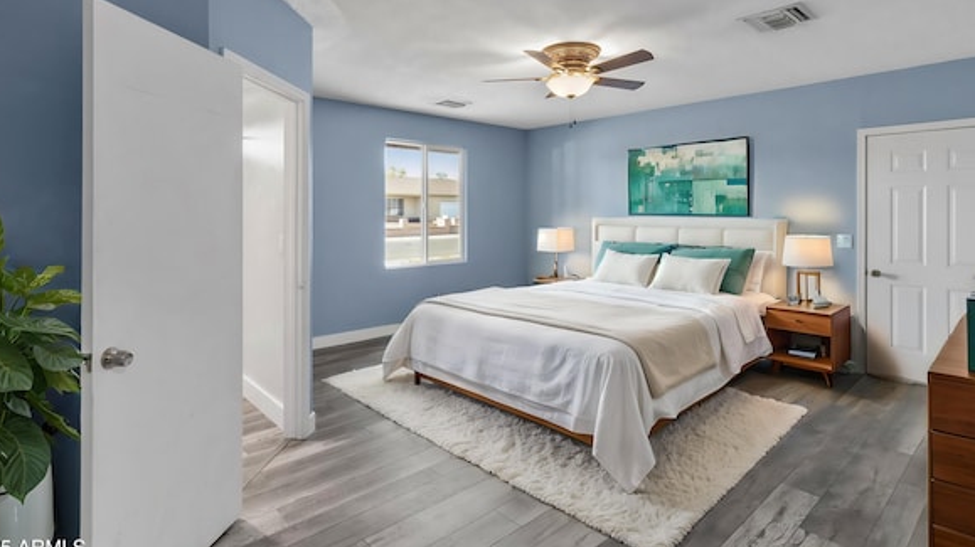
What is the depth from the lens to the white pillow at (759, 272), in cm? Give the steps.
Opposite edges: (764, 250), (751, 293)
Actual size parallel to the image plane ~ 40.8 cm
Size in pixels = sqrt((764 - 751)**2 + (293 - 250)**2) = 45 px
Focal length ~ 510 px
Depth = focal length * actual size / size in pixels = 510 * 40.8 / 45 = 462.4 cm
